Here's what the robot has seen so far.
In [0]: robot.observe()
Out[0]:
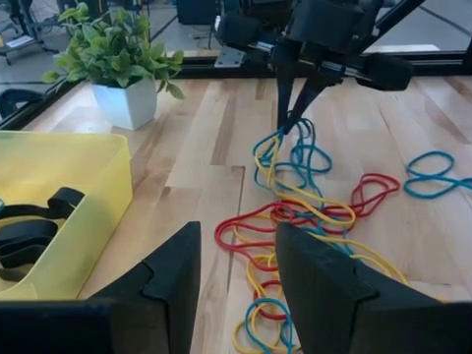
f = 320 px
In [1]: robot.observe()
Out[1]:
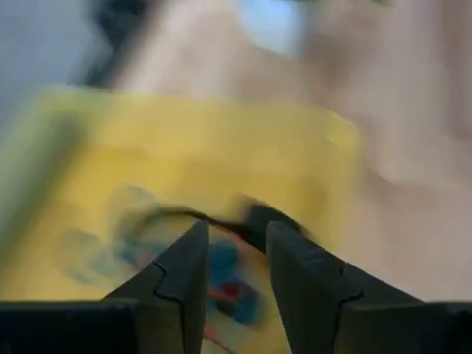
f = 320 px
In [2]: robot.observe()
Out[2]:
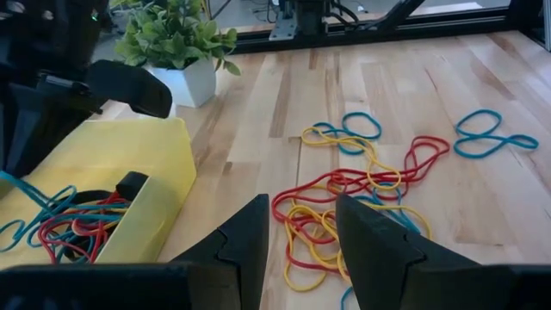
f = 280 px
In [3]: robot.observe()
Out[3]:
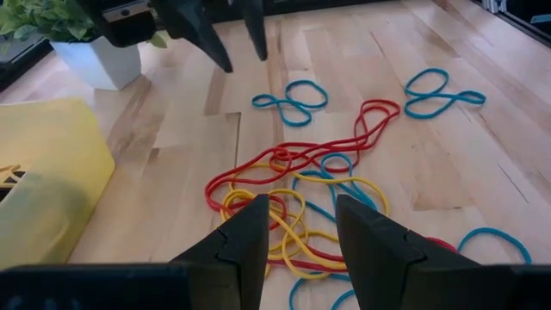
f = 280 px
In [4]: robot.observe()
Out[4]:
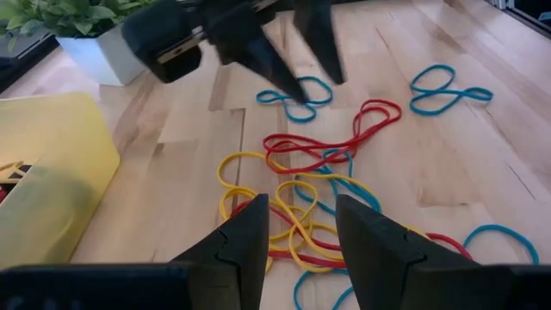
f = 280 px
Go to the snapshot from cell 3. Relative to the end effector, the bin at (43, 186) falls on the left.
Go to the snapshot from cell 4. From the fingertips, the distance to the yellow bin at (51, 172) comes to 174 millimetres.
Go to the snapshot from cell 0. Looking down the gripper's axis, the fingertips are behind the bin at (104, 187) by 161 millimetres.
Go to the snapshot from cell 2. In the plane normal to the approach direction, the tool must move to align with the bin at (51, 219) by 228 millimetres to the left and 91 millimetres down.
